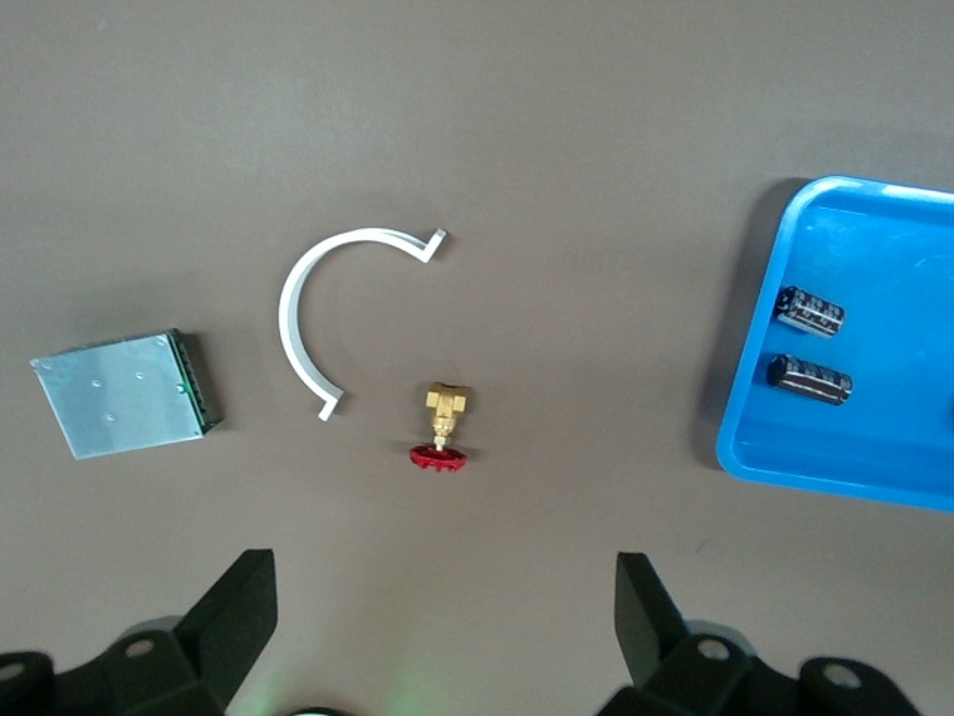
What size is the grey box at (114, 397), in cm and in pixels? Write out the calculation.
True size ~ 13.3 cm
Endpoints: (52, 409), (198, 381)
Size in the image = sqrt((198 - 52)**2 + (409 - 381)**2) = 149 px
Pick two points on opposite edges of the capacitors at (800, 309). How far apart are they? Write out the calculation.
True size ~ 5.4 cm
Endpoints: (777, 299), (841, 327)
Size in the image = sqrt((841 - 777)**2 + (327 - 299)**2) = 70 px
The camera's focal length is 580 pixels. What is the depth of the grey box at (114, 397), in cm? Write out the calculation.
Distance = focal length * true size / size in the image = 580 * 13.3 / 149 = 51.8 cm
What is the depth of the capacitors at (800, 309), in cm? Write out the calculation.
Distance = focal length * true size / size in the image = 580 * 5.4 / 70 = 44.7 cm
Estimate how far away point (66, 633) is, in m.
0.64
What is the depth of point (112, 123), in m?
0.48
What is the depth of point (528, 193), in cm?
47.9
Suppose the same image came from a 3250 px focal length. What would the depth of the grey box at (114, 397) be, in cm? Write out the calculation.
Distance = focal length * true size / size in the image = 3250 * 13.3 / 149 = 290.1 cm
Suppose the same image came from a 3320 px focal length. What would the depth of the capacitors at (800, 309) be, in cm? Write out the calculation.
Distance = focal length * true size / size in the image = 3320 * 5.4 / 70 = 256.1 cm
